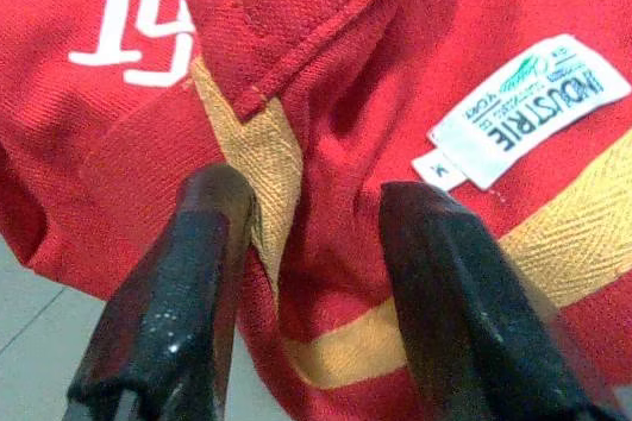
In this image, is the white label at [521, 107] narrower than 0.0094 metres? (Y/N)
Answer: N.
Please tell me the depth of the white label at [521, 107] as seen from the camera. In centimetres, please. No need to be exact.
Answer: 11 centimetres.
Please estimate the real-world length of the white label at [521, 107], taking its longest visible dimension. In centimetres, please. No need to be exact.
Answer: 4 centimetres.
